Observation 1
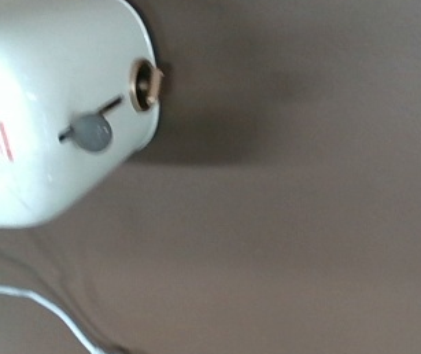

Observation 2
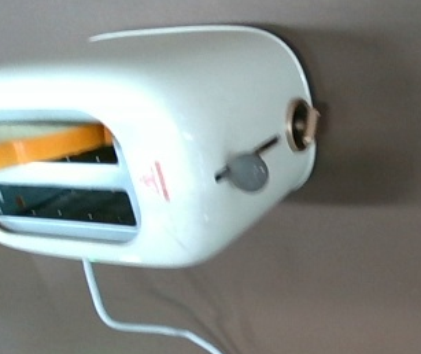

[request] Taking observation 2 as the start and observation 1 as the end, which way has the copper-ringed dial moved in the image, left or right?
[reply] left
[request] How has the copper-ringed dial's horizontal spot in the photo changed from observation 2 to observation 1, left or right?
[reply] left
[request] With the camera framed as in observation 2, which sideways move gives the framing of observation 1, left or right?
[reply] right
